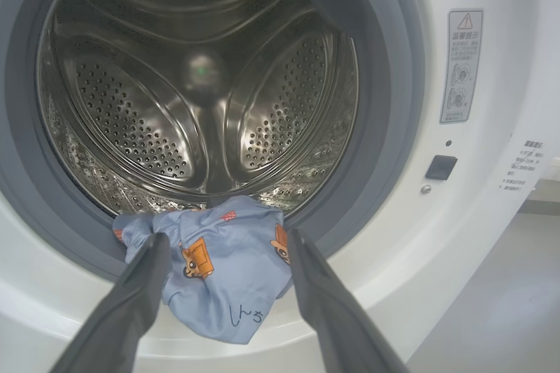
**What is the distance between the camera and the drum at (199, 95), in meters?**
0.546

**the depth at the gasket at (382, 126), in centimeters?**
24.2

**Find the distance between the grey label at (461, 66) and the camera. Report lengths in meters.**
0.216

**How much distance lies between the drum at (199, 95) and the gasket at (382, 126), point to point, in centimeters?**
37.4

